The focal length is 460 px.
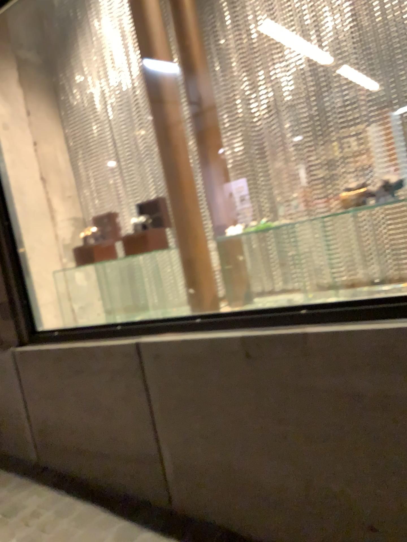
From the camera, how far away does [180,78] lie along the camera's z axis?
1.74 meters

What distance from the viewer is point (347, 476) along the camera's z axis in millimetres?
1359

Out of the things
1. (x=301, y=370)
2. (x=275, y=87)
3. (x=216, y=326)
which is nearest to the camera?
(x=301, y=370)

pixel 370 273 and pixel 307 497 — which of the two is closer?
pixel 307 497

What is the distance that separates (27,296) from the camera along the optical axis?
87.5 inches

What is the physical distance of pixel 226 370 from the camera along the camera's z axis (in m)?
1.54

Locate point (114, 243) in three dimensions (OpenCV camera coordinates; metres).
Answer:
(-0.44, -0.11, 2.31)

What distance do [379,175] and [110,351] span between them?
1.26 m

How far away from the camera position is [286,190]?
2.00 metres

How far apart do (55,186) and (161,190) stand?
630mm

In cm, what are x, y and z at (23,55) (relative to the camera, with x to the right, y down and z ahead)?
(-94, -111, 241)

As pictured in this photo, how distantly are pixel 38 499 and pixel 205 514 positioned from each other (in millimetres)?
726

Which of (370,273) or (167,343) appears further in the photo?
(370,273)

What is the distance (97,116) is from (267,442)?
6.18ft

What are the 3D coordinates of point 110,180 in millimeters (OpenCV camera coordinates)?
(-501, -463, 2486)

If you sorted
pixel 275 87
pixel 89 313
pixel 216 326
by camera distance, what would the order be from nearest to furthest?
pixel 216 326 < pixel 275 87 < pixel 89 313

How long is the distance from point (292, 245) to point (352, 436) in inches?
34.9

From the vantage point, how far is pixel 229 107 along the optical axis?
2.05 m

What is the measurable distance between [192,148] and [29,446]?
165 cm

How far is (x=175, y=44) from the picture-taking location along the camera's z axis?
5.92ft

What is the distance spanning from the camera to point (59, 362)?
2.02 metres

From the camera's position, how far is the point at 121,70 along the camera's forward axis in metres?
2.35
